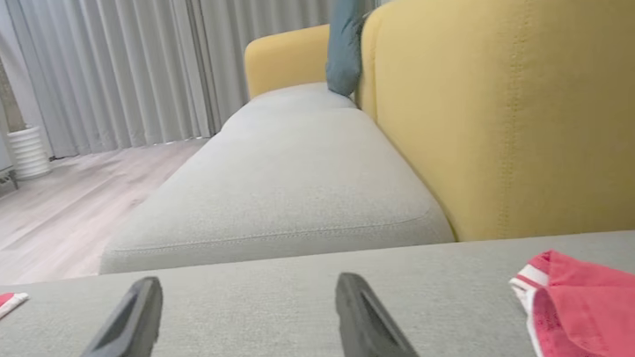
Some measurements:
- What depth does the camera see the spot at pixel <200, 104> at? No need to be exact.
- approximately 3.8 m
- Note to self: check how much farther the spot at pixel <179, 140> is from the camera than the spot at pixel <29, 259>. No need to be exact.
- approximately 2.3 m
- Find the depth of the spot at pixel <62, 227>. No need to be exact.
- approximately 1.9 m
